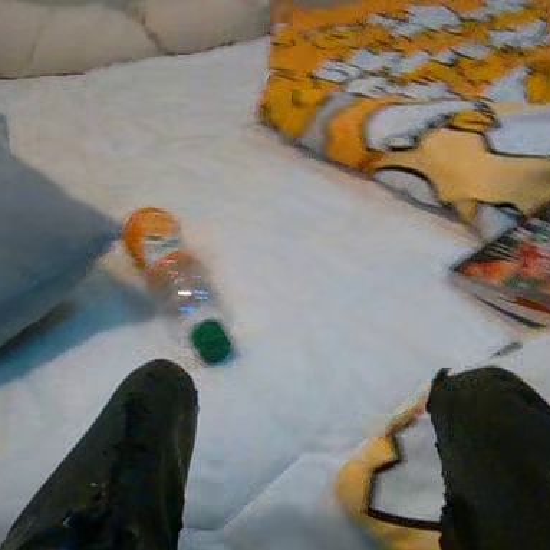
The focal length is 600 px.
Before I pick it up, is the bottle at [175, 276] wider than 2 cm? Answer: Yes.
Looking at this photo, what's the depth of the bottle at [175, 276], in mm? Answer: Around 485 mm.
